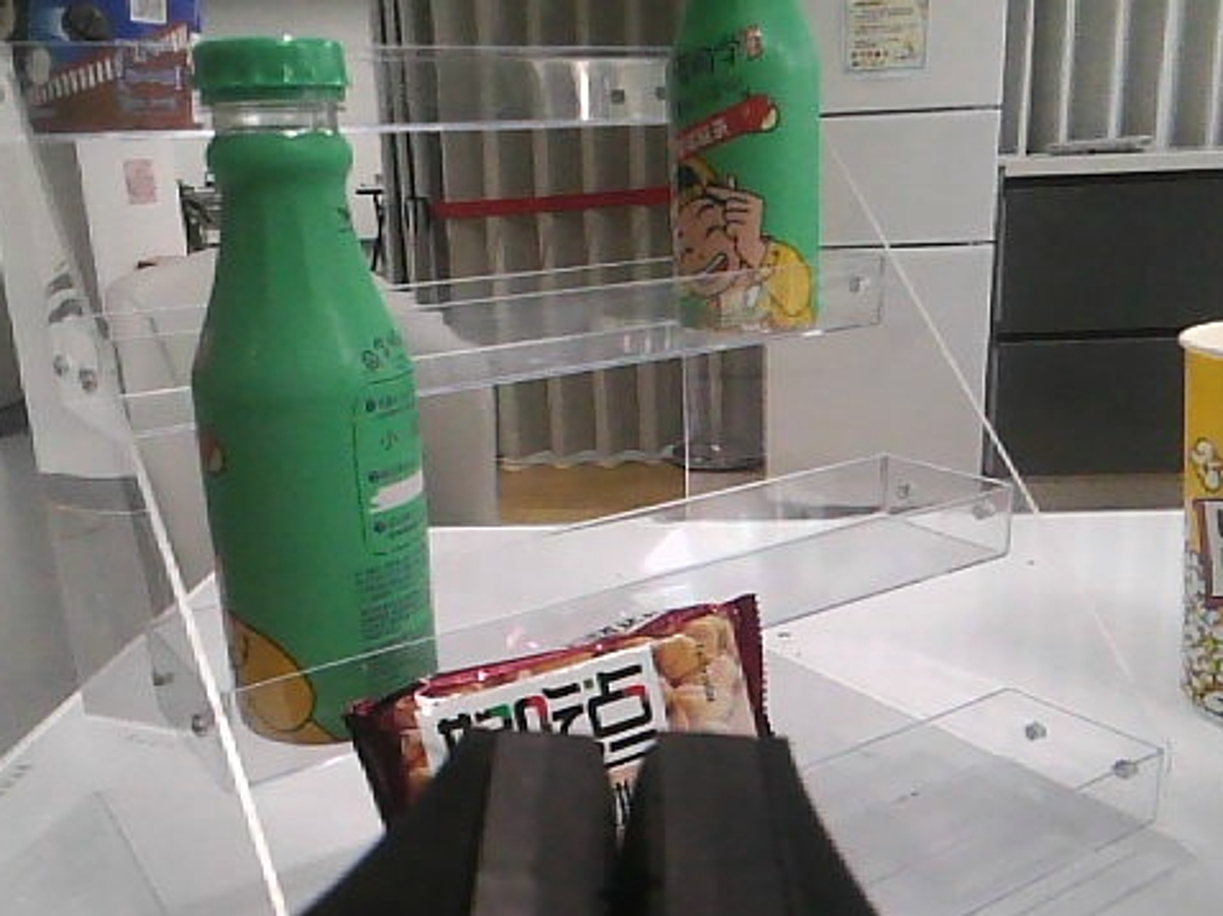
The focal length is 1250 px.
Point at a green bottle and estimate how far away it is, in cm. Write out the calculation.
Pixel: (303, 374)
Edge pixels: (196, 400), (409, 372)
Span in the image = √((409 − 196)² + (400 − 372)²) = 215 px
True span ≈ 6.1 cm
Depth = focal length × true span / span in the image = 1250 × 6.1 / 215 = 35.5 cm
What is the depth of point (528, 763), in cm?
10.8
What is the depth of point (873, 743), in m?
0.59
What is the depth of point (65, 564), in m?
0.57
